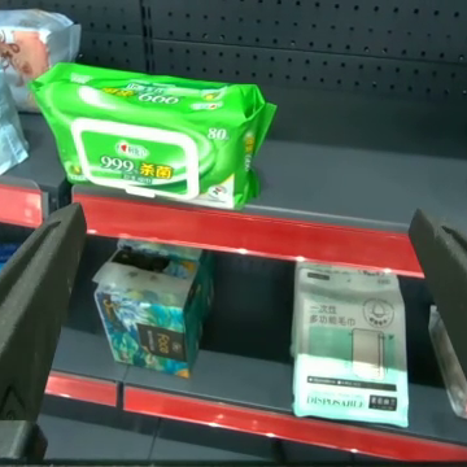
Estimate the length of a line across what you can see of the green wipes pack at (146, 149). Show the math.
True span ≈ 10.7 cm
Opposite edges: (141, 193), (155, 76)
Span in pixels = sqrt((155 - 141)^2 + (193 - 76)^2) = 118 px
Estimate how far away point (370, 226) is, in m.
0.40
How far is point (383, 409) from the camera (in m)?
0.65
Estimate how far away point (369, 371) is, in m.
0.67
